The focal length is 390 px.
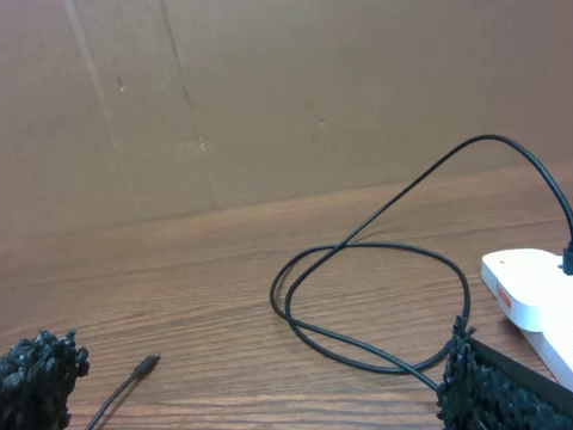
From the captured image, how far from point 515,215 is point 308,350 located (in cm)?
31.1

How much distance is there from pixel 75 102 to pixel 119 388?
0.465 m

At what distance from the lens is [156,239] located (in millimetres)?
599

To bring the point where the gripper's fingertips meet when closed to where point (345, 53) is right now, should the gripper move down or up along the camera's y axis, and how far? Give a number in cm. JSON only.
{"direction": "up", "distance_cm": 26.2}

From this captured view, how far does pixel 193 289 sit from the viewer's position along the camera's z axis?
17.92 inches

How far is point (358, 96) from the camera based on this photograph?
57.2cm

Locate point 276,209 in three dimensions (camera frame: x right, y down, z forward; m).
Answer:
(-0.017, -0.009, 0.615)

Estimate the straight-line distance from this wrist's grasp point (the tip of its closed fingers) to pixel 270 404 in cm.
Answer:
23.3

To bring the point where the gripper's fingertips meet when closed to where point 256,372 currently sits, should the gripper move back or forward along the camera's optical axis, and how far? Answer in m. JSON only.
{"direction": "forward", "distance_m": 0.236}

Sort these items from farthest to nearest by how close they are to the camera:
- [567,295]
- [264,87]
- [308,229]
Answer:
[264,87] > [308,229] > [567,295]

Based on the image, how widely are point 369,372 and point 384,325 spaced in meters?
0.053

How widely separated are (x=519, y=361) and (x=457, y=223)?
21.3cm

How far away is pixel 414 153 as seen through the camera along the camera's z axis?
0.604m

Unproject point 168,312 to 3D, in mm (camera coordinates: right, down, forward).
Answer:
(-131, 108, 425)

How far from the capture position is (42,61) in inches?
22.48

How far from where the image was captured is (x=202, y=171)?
2.073 feet

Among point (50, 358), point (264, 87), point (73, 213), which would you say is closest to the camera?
point (50, 358)

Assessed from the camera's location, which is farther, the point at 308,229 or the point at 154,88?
the point at 154,88

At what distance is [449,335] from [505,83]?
1.317 feet

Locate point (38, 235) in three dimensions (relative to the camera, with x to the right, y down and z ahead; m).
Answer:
(-0.467, 0.039, 0.699)

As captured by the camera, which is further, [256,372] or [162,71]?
[162,71]

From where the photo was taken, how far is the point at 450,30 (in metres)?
0.532

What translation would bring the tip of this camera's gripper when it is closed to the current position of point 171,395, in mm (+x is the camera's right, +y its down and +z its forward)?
(-91, 118, 226)

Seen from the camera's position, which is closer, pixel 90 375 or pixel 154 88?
pixel 90 375

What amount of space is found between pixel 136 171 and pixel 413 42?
1.531 ft

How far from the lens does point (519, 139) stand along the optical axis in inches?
23.21

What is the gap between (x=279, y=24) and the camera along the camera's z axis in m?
0.537
